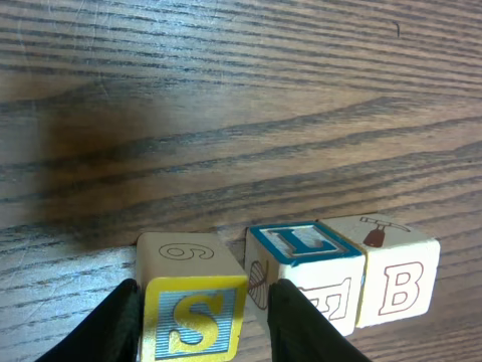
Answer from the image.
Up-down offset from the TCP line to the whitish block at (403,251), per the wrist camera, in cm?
Jog 0.4 cm up.
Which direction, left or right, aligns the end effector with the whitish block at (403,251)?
I'm going with right.
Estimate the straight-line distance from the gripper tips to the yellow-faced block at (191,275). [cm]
I'd put it at 1.0 cm.
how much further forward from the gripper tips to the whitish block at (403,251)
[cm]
The whitish block at (403,251) is 1.6 cm ahead.
